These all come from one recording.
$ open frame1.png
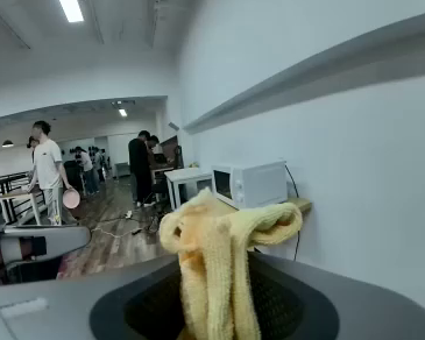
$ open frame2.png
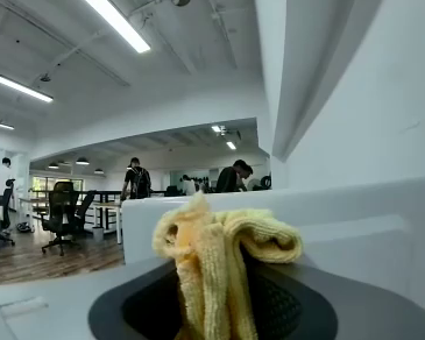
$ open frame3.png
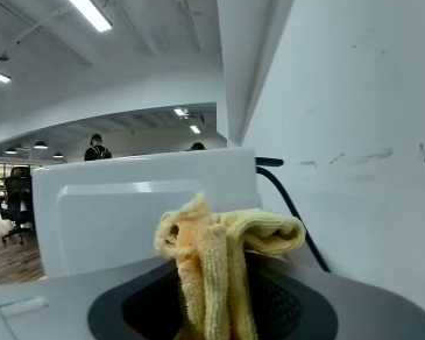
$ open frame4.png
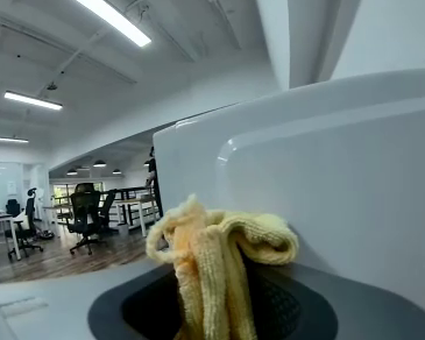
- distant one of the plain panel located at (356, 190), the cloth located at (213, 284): The plain panel
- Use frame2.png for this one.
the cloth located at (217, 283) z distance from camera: 0.08 m
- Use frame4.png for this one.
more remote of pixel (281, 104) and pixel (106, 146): Pixel (106, 146)
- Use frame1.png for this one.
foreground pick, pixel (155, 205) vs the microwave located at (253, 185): The microwave located at (253, 185)
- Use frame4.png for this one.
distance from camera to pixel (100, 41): 2.25 m
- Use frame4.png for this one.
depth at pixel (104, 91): 3.87 m
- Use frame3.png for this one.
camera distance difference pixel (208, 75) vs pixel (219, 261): 2.68 m
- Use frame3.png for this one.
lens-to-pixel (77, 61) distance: 2.89 m
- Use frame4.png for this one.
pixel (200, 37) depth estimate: 2.57 m
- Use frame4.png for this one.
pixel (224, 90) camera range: 2.83 m
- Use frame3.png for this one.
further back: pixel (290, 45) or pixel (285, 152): Pixel (285, 152)
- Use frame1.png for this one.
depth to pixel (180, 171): 2.52 m
